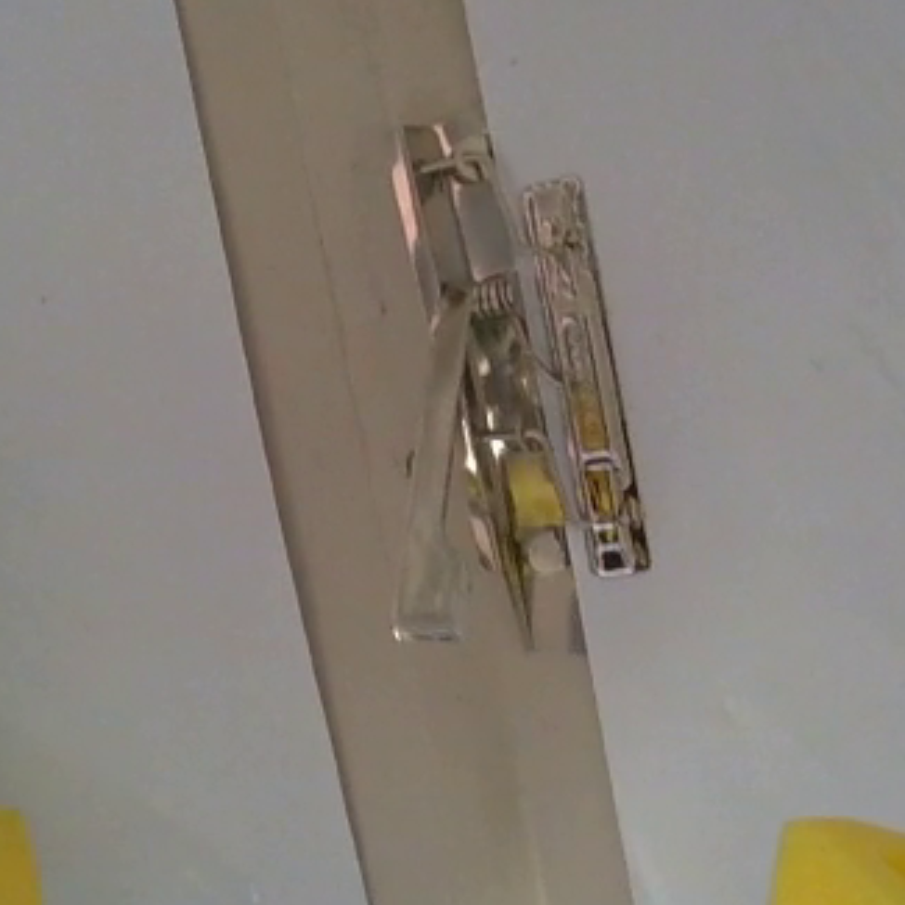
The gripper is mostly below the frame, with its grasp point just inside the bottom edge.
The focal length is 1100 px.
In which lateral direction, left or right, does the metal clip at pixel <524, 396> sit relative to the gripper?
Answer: For the metal clip at pixel <524, 396>, it's right.
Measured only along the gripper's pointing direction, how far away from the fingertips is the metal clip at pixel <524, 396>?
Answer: Around 11.8 cm to go.
